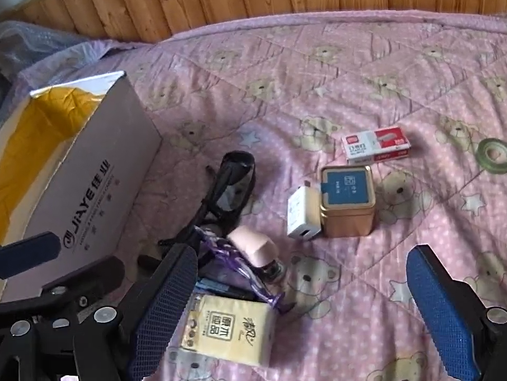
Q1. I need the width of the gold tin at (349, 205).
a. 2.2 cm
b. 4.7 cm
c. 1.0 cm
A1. b. 4.7 cm

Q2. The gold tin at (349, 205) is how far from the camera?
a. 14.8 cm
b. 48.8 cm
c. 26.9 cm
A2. c. 26.9 cm

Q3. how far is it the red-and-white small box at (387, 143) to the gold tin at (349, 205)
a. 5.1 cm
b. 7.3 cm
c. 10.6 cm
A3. c. 10.6 cm

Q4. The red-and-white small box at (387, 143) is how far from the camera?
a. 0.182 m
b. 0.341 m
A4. b. 0.341 m

